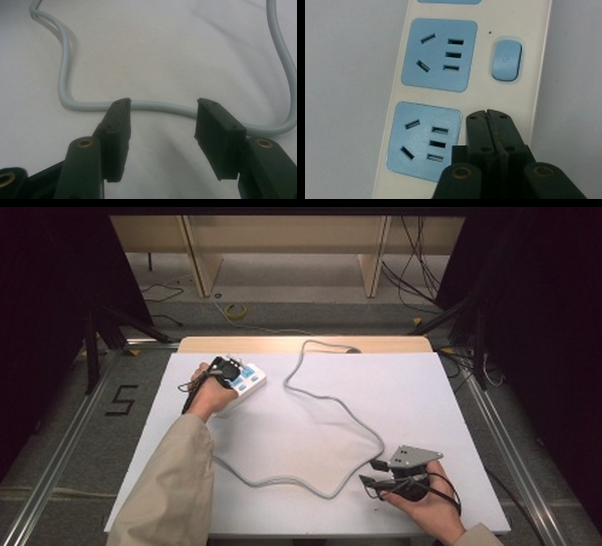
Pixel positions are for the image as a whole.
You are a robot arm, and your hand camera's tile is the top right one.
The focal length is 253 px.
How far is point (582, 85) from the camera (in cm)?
13.0
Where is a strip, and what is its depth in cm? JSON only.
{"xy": [476, 62], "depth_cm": 11.5}
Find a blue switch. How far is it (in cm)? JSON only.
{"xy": [506, 61], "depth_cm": 11.0}
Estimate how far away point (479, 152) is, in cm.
7.7
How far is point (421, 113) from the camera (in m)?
0.119
